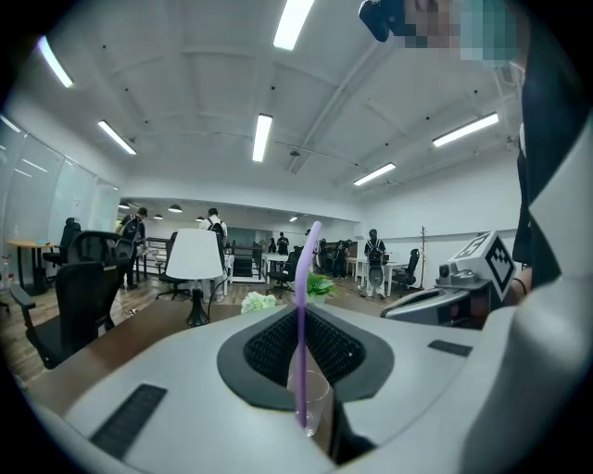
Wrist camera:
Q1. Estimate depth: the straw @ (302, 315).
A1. 0.10 meters

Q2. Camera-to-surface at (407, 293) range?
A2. 2.94 meters

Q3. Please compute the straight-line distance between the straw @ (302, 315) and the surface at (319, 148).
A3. 3.72 meters

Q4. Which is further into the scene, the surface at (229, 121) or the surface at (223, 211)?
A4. The surface at (223, 211)

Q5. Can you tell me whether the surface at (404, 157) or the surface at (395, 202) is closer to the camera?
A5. The surface at (404, 157)

